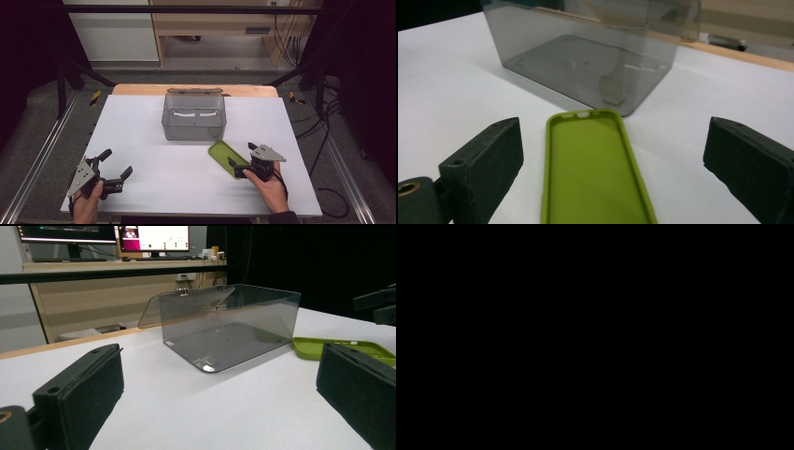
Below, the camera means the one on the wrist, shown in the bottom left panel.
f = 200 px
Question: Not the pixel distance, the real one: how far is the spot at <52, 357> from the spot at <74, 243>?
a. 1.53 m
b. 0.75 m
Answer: a

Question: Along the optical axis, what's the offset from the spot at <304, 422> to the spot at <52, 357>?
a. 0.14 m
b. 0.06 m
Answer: a

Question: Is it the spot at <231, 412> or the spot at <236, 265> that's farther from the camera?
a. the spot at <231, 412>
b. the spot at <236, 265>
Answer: b

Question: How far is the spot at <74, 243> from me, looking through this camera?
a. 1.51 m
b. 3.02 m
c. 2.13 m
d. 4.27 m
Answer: a

